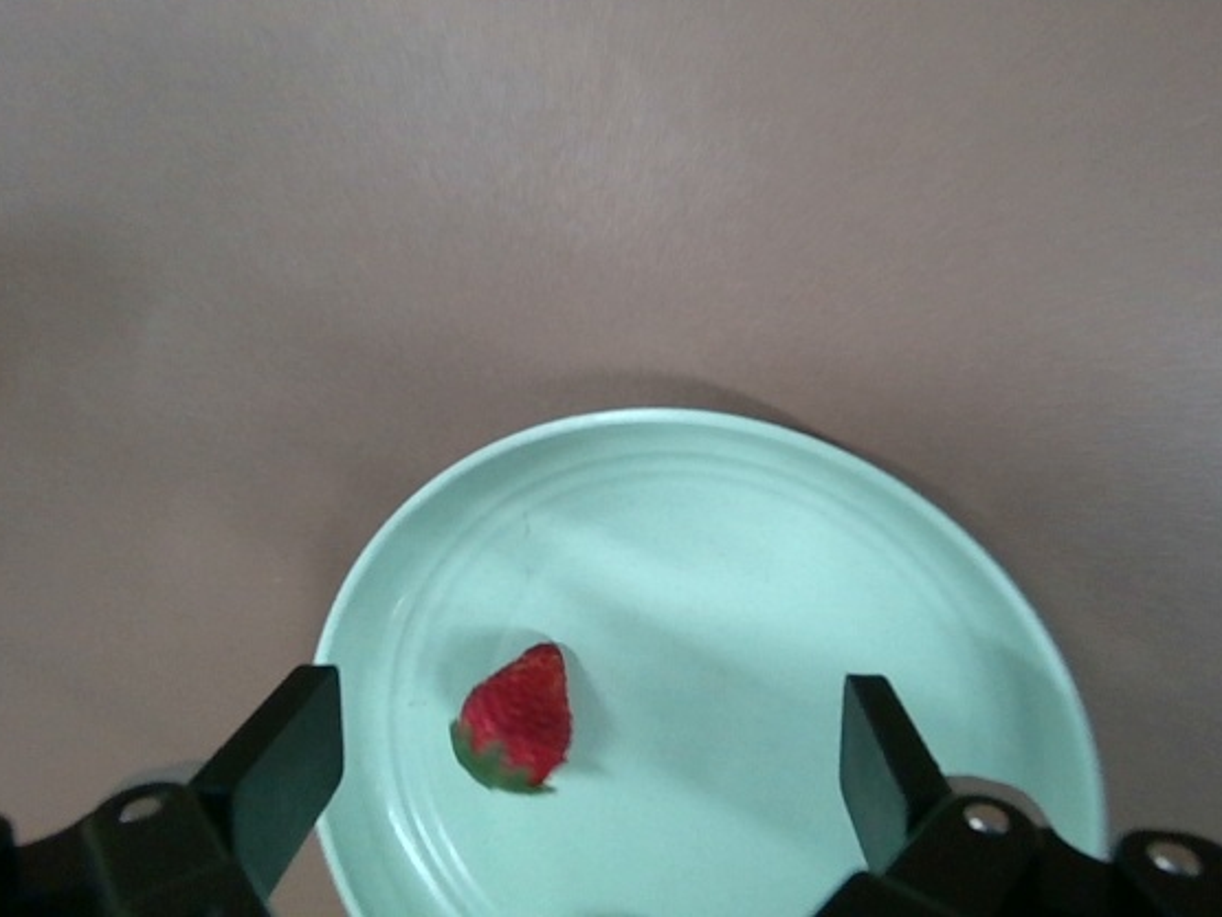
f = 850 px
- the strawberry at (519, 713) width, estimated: 0.032m
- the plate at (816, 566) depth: 0.218m
